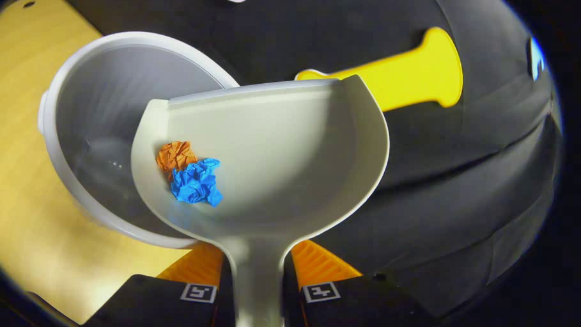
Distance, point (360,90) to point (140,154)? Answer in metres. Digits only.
0.199

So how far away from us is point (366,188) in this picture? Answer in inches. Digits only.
5.1

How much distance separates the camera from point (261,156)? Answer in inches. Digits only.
6.5

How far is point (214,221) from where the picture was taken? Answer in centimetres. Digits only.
14.3

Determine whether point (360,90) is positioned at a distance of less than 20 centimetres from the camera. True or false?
true

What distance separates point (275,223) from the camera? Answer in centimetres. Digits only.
14.3

